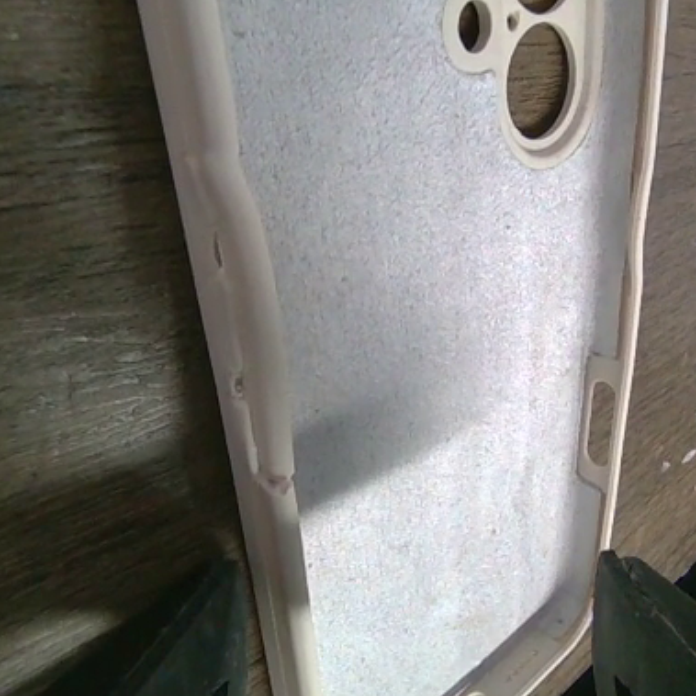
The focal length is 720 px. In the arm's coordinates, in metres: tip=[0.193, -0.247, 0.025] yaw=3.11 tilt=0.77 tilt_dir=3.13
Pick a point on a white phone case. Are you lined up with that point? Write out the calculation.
White phone case: at (417, 270)
Spot straight below the gripper: (337, 542)
Gap right in the picture ≈ 0.018 m
Gap up in the picture ≈ 0.039 m
Picture right, in the arm's axes = (cos(yaw), sin(yaw)) = (cos(3.11), sin(3.11)) = (-1.000, 0.032)
Picture up, in the arm's axes = (-sin(yaw), cos(yaw)) = (-0.032, -1.000)
Move = gap right × picture right + gap up × picture up = 0.018 × (-1.000, 0.032) + 0.039 × (-0.032, -1.000) = (-0.019, -0.038) m
Target = tip + move = (0.193, -0.247) + (-0.019, -0.038) = (0.174, -0.285) m
Distance to move = √((-0.019)² + (-0.038)²) = 0.042 m
Lined up (within 0.02 m)? 0.042 ≥ 0.02, so no
